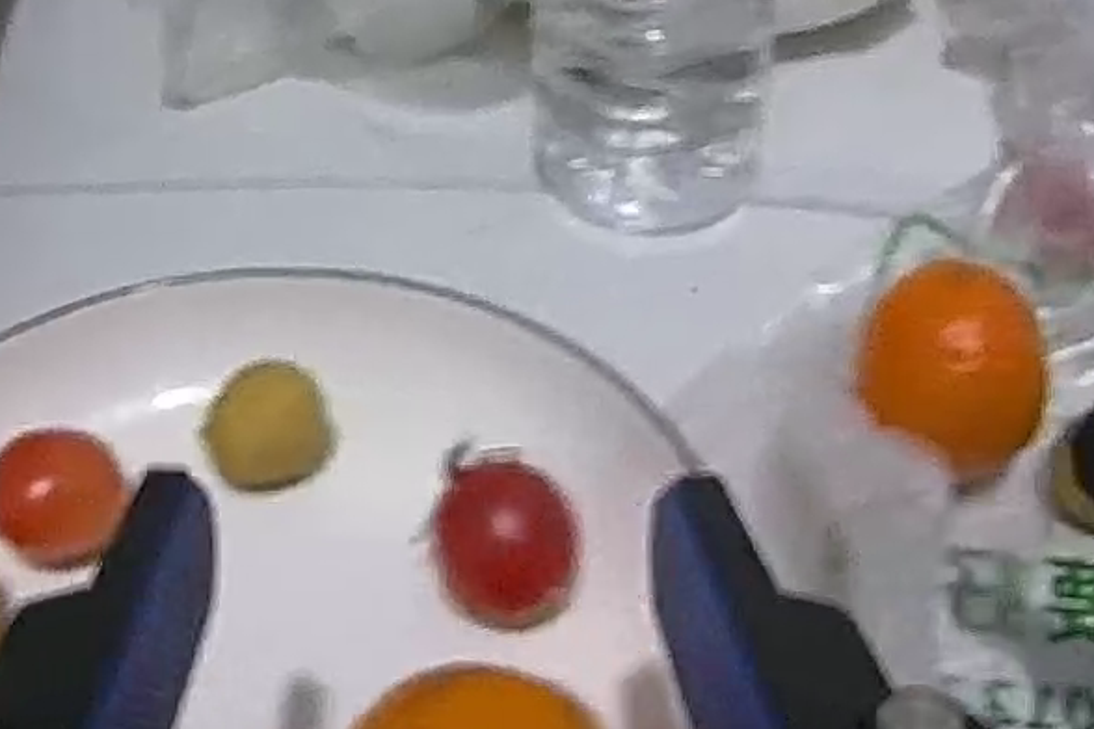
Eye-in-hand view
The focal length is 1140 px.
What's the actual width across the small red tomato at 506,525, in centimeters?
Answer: It's about 2.5 centimeters across.
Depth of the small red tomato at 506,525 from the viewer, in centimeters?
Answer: The small red tomato at 506,525 sits about 18.9 centimeters away.
